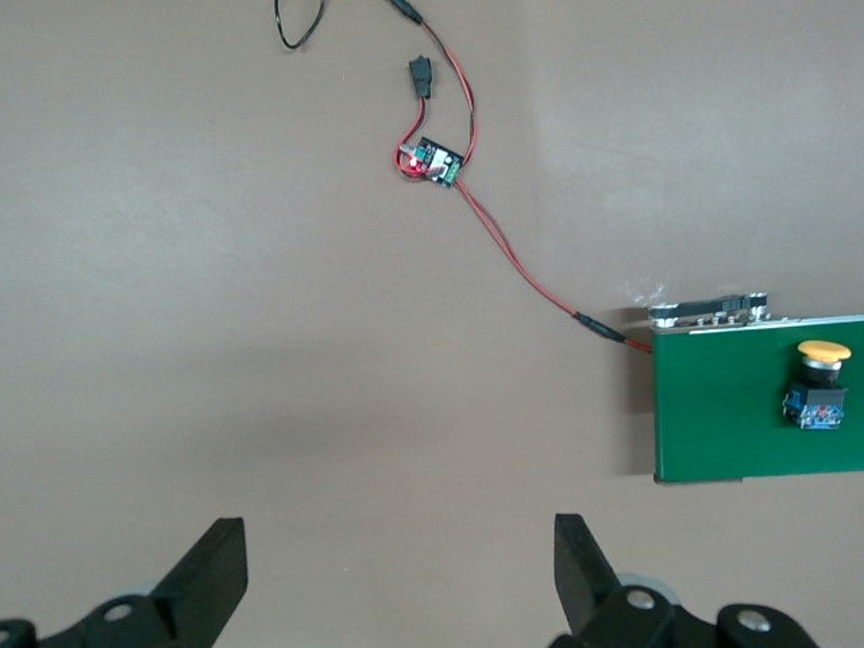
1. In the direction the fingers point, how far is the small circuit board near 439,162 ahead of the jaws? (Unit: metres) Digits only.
0.393
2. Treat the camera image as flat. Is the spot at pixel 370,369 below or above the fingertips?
above
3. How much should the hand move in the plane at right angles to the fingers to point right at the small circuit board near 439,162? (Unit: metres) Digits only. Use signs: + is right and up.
[0.013, 0.201]
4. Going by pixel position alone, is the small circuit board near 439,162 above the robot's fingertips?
yes
